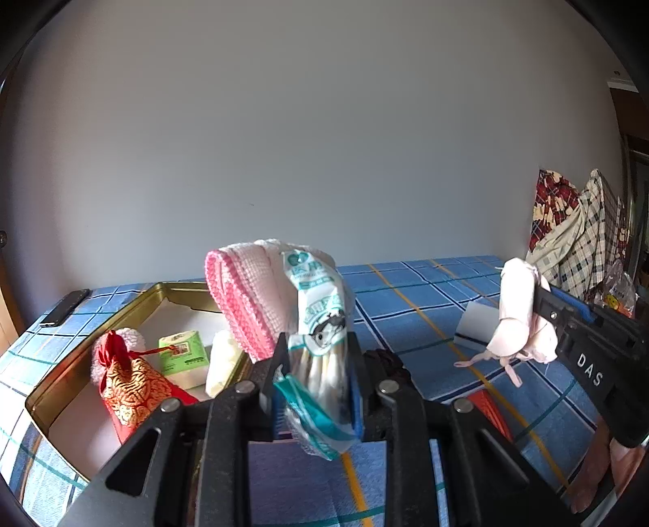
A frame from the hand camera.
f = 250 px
Question: what depth is the pale pink garment at [515, 320] at
(A) 4.8 inches (B) 15.0 inches (C) 8.5 inches
Answer: A

Question: For the white roll at [219, 360] and pixel [165, 107], whose distance to the camera is larger?
(A) the white roll at [219, 360] (B) pixel [165, 107]
Answer: B

Question: Which of these is closer to the viewer: the green box at [180, 350] or the plastic pack at [320, 336]?
(A) the plastic pack (B) the green box
Answer: A

Question: How far do you reckon the green box at [180, 350] is from the plastic pack at [320, 336]?
(A) 7.1 inches (B) 13.5 inches
Answer: A

Question: how far between the pale pink garment at [515, 320] and the red pouch at [130, 385]
(A) 11.1 inches (B) 5.8 inches
Answer: A

Question: Is the pink cloth at [243, 299] set back farther from the camera than pixel [377, 155]?
(A) No (B) Yes
Answer: A

Question: From where this photo was taken, how far away is the red pouch at [130, 385]?
(A) 19.0 inches (B) 35.3 inches (C) 10.2 inches (D) 5.5 inches
Answer: D

